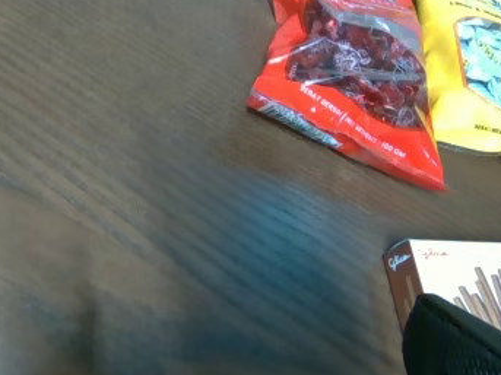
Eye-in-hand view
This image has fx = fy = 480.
gripper lateral delta to the yellow packet seen at (497, 83) (inches; count right as positive): 7.0
fingertips to the yellow packet seen at (497, 83) along approach axis (inches): 7.4
the red packet seen at (342, 88) side relative to gripper (left/right): right
